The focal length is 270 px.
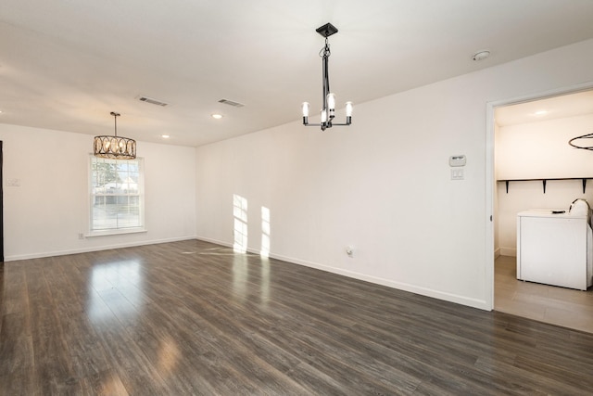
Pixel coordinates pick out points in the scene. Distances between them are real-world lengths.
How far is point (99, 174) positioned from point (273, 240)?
4.42 m

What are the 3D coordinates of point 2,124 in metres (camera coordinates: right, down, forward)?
(-5.52, -1.37, 5.12)

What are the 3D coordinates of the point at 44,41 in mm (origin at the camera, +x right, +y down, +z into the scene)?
(-2168, -1350, 2350)

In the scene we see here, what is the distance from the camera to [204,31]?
2.24 metres

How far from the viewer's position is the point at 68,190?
5.80 m

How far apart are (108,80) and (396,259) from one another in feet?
13.6

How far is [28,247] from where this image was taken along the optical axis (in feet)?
17.6

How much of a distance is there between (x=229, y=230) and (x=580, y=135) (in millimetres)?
6827

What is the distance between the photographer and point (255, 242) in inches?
230

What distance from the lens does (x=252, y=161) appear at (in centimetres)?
591

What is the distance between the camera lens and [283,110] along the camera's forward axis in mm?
4383

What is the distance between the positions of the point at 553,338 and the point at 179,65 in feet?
14.3

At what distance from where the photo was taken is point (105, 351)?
7.26ft

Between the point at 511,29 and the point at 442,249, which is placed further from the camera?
the point at 442,249

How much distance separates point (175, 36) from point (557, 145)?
5.95m

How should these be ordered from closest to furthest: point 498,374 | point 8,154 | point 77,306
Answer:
point 498,374
point 77,306
point 8,154

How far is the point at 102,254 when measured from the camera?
579 centimetres

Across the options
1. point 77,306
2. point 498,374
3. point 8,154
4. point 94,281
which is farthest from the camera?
point 8,154

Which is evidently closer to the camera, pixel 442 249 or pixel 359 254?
pixel 442 249

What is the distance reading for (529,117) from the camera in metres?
4.56

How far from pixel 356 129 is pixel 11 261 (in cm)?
675

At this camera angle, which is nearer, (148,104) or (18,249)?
(148,104)

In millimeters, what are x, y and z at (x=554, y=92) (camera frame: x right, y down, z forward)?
(2444, -1001, 2582)
